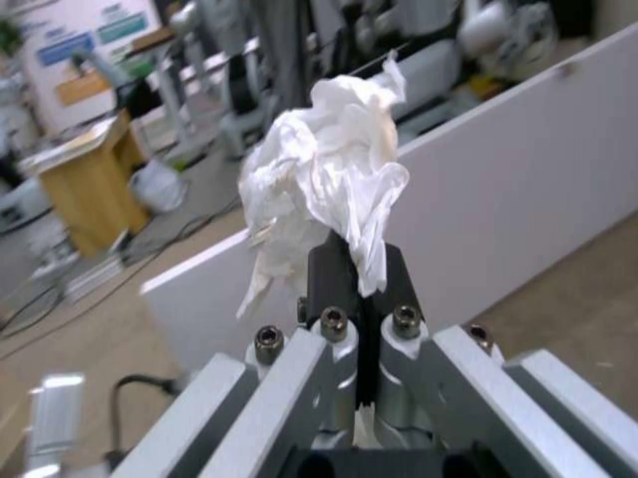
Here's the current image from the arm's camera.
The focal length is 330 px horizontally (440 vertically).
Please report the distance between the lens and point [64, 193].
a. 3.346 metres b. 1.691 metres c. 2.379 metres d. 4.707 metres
b
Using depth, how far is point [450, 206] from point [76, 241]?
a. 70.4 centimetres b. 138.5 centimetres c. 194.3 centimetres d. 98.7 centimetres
c
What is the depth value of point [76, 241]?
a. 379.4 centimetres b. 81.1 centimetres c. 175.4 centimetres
c
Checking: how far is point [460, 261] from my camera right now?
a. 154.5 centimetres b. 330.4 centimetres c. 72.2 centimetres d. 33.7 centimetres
c
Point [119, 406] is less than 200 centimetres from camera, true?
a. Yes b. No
a
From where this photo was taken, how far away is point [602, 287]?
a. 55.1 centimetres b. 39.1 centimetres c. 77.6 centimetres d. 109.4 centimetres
c
